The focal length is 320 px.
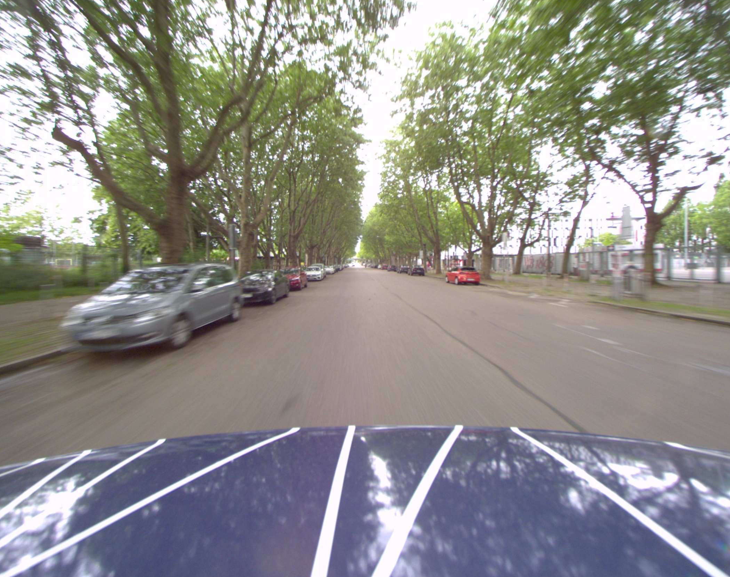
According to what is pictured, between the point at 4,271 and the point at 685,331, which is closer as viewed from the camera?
the point at 685,331

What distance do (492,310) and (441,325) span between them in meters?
3.73

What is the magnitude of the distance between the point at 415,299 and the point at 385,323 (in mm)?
5783

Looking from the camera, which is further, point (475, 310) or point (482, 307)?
point (482, 307)

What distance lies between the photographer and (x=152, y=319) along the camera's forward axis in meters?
5.52

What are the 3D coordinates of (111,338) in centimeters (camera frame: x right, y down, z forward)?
(-416, 81, 506)

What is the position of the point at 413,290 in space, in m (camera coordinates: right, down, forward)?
(2.87, 0.08, 19.36)

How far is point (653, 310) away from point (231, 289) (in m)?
14.1

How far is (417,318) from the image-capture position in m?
9.58

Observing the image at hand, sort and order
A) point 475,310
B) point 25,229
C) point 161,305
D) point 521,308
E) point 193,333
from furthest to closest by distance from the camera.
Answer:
point 25,229
point 521,308
point 475,310
point 193,333
point 161,305

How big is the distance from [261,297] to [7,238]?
20434 millimetres

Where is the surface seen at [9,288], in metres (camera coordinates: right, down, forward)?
(-15.78, 0.00, 13.38)

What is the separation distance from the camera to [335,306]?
12.5m

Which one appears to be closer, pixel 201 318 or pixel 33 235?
pixel 201 318

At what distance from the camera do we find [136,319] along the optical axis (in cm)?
530

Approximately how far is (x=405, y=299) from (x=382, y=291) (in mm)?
4277

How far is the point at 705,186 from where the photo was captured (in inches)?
815

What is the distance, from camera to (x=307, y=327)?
8491 millimetres

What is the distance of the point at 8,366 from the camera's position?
5131mm

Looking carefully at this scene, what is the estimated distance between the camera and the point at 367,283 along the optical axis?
25.5m

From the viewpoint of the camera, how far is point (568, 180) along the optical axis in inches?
1339

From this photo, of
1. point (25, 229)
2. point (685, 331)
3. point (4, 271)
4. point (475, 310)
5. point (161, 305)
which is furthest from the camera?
point (25, 229)

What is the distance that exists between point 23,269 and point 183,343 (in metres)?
16.7
